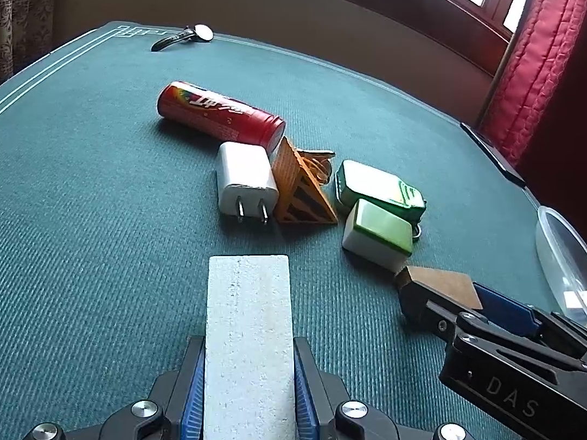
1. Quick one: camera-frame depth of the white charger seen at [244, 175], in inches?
Approximately 6.8 inches.
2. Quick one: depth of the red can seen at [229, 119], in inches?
Approximately 8.2 inches.
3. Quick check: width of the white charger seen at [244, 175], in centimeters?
roughly 3.0 centimeters
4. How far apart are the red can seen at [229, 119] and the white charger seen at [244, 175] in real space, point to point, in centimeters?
About 6.2 centimeters apart.
